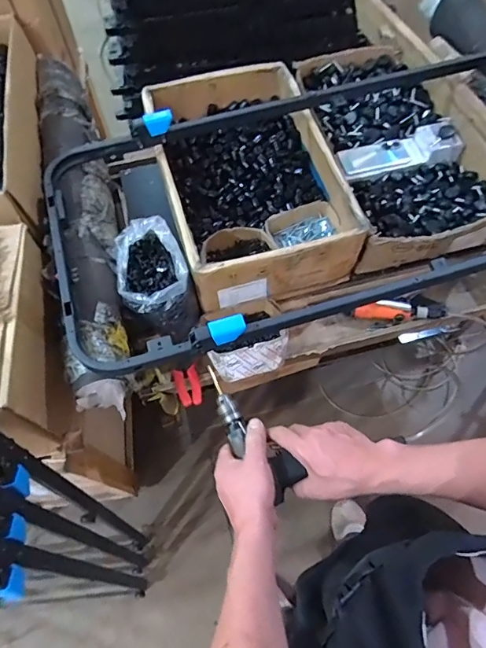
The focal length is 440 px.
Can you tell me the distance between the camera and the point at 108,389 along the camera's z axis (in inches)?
28.56

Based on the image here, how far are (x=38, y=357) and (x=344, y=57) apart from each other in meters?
1.052

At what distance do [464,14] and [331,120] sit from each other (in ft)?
1.526

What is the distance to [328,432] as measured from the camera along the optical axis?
0.588m

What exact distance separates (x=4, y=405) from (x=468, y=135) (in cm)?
112.3

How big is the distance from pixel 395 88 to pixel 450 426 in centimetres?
109.5

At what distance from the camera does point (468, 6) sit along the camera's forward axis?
1154 mm

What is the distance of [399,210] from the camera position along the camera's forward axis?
0.995 m

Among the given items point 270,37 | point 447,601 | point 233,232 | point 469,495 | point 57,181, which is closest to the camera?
point 447,601

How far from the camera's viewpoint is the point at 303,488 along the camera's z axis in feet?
1.956

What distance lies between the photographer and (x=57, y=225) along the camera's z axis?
799mm

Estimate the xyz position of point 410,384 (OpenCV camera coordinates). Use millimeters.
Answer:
(590, 212, 1565)

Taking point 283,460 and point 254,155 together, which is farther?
point 254,155

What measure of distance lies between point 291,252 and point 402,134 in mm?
547

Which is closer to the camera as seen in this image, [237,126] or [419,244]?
[419,244]

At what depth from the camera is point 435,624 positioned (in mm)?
329

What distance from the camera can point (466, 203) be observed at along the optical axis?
977mm

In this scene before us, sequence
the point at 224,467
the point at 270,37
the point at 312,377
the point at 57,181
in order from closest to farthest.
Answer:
the point at 224,467
the point at 57,181
the point at 312,377
the point at 270,37

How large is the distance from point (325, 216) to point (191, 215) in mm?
313

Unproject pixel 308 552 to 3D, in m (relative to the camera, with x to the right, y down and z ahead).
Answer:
(0.195, 0.677, 1.314)

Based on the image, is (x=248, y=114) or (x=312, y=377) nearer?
(x=248, y=114)

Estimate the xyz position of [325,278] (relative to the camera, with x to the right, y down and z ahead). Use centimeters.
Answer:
(17.2, -9.5, 92.8)

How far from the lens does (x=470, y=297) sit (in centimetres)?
103.1
